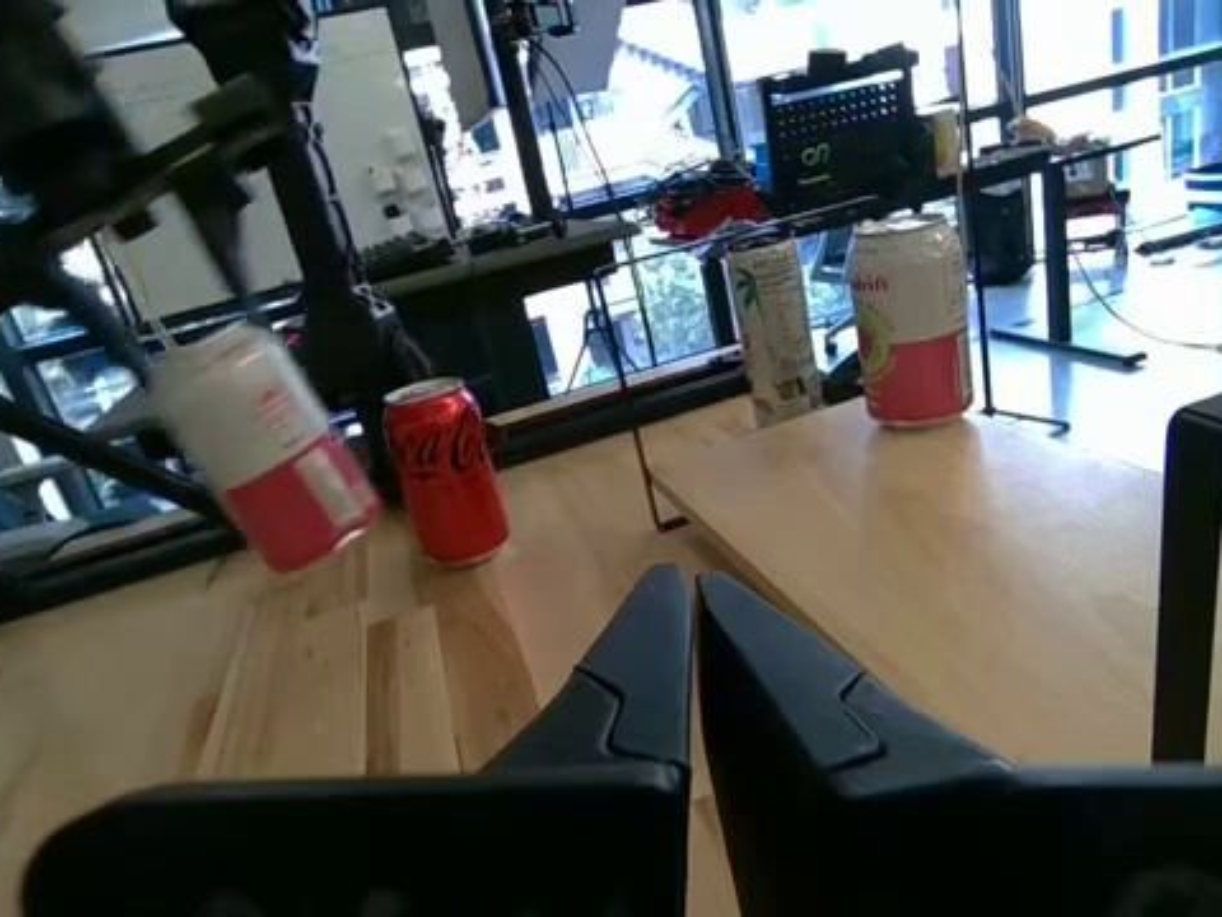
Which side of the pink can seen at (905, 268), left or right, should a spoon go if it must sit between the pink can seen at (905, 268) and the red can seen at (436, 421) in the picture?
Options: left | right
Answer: left
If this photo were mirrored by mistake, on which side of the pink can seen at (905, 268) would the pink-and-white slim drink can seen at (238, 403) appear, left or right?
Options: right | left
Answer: right
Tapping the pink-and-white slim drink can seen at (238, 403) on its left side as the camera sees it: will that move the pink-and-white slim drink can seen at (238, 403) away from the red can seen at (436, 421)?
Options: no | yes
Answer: no
